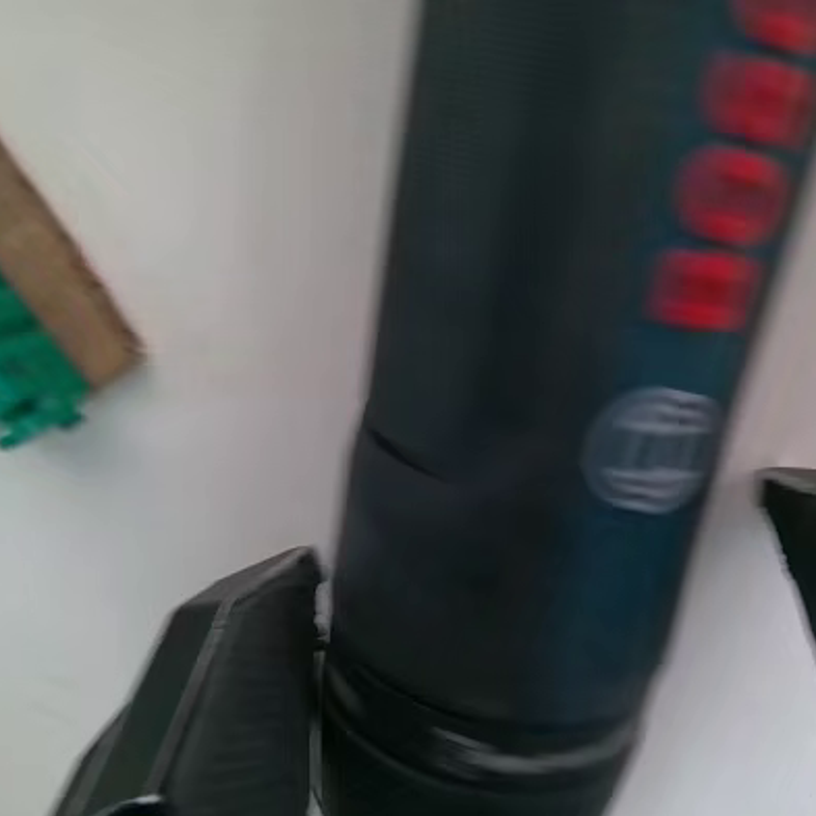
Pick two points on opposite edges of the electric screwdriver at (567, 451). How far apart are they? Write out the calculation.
True size ≈ 3.4 cm
Edge pixels: (363, 419), (712, 474)
Apparent size = √((712 − 363)² + (474 − 419)²) = 353 px
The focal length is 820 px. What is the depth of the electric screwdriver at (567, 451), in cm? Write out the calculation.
Depth = focal length × true size / apparent size = 820 × 3.4 / 353 = 7.9 cm
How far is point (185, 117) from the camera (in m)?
0.088
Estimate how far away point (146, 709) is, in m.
0.069
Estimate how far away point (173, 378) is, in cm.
10.1
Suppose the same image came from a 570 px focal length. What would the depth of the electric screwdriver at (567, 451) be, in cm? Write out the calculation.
Depth = focal length × true size / apparent size = 570 × 3.4 / 353 = 5.5 cm
